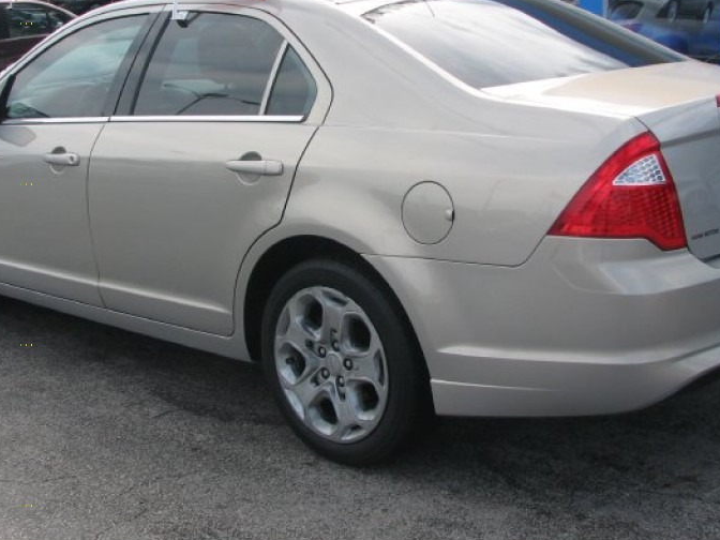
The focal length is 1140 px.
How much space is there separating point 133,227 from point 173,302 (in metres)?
0.35

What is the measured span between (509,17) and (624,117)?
3.70ft

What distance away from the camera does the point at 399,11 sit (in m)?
4.16

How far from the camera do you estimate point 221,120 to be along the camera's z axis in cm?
424

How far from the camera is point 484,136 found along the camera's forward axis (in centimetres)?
349

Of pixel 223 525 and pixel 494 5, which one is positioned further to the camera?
pixel 494 5

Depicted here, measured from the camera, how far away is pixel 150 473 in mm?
3977

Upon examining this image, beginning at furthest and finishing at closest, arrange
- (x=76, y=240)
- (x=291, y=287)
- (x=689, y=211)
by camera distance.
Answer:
(x=76, y=240) > (x=291, y=287) > (x=689, y=211)

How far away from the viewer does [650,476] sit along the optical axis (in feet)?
12.6

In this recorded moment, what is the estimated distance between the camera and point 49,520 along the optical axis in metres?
3.64

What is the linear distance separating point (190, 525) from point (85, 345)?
208 centimetres

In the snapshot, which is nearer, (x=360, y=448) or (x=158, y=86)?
(x=360, y=448)

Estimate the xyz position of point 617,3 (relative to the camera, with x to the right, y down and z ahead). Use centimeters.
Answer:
(237, -244, 1039)

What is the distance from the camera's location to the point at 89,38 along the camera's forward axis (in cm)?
502

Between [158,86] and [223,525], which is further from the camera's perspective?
[158,86]

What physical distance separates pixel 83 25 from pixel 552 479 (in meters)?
2.84

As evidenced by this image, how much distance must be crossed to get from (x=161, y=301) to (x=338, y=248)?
960 millimetres

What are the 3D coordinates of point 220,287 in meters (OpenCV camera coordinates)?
(-0.52, 0.06, 4.21)

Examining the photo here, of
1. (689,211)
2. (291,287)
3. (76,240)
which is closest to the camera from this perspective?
(689,211)

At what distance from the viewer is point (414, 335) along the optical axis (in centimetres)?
367

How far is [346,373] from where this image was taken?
389 cm

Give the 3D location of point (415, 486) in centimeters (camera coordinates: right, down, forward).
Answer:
(18, 72, 381)

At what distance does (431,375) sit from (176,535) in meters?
0.93
